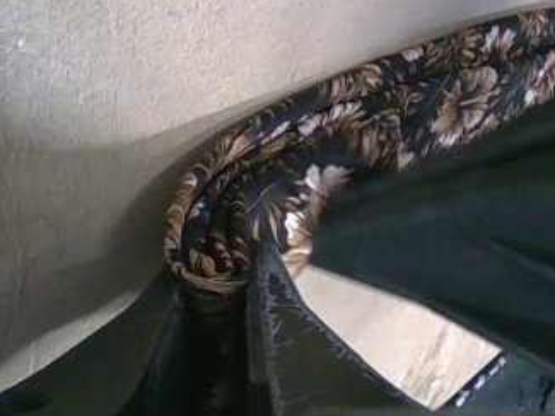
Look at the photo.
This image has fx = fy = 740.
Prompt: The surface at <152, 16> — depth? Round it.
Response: 0.13 m

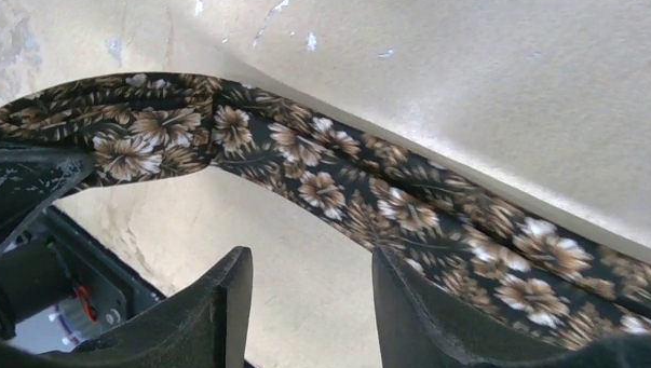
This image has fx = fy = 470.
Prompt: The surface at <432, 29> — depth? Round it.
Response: 0.18 m

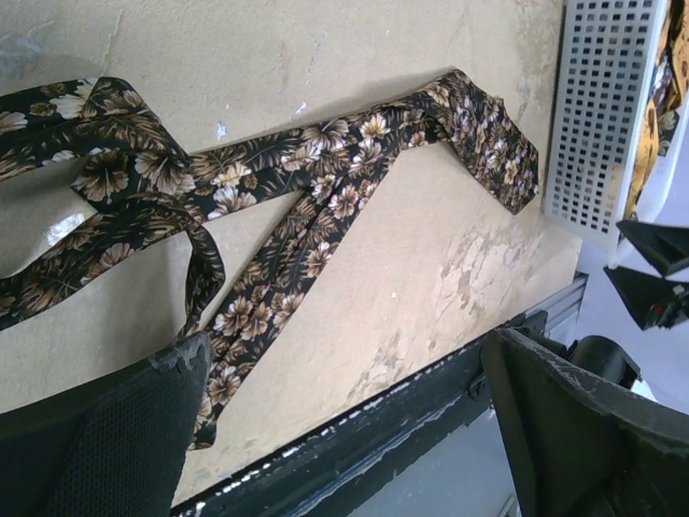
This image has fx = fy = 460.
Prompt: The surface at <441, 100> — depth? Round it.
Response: 0.32 m

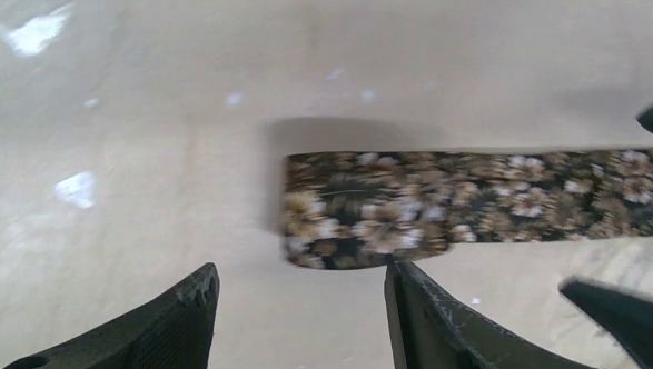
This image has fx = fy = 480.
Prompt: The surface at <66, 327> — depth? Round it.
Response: 0.24 m

